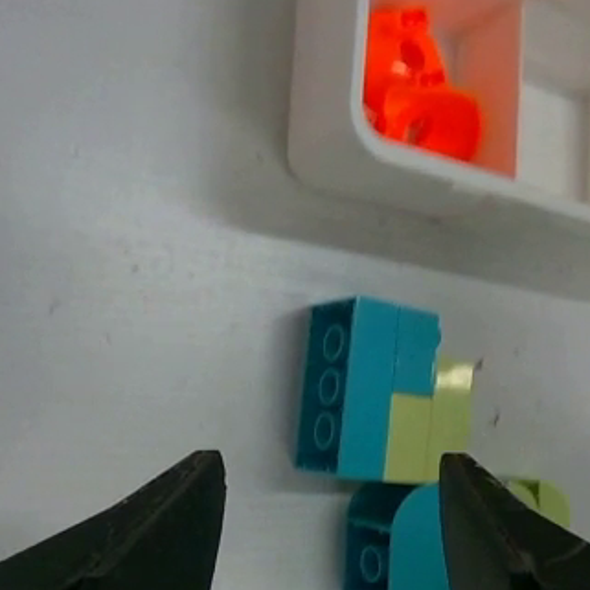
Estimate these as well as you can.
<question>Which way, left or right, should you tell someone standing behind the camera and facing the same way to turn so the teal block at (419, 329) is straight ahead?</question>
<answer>right</answer>
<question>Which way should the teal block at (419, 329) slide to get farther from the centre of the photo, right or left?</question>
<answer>right</answer>
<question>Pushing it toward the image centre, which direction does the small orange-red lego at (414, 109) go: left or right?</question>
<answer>left</answer>
